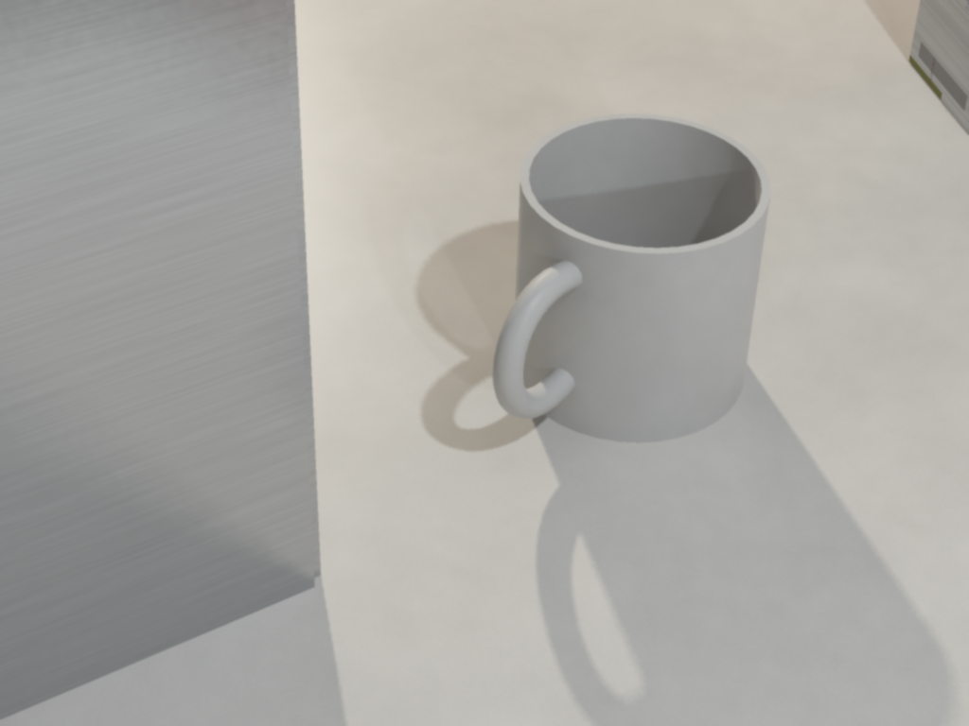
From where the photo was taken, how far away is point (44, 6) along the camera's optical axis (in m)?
0.428

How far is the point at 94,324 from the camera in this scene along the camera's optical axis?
1.596ft

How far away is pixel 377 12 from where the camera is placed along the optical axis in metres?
0.877

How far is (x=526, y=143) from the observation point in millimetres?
794

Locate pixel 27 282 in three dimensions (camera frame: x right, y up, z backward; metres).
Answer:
(-0.113, 0.020, -0.468)

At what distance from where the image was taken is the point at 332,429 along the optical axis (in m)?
0.650

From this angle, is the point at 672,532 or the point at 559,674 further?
the point at 672,532

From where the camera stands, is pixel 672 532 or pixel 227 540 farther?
pixel 672 532

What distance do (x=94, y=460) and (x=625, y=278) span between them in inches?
7.27

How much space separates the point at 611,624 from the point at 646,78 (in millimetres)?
328

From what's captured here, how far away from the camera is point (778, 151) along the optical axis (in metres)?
0.793

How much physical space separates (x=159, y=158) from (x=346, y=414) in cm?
20.3

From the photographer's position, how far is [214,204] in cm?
48.6

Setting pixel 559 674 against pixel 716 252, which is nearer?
pixel 559 674

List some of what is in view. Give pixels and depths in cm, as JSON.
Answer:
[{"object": "mug", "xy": [628, 304], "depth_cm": 61.2}]

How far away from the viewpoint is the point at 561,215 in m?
0.675

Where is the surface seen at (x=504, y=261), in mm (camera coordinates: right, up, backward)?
(8, 39, -728)

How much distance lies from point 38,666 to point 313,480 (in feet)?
0.316
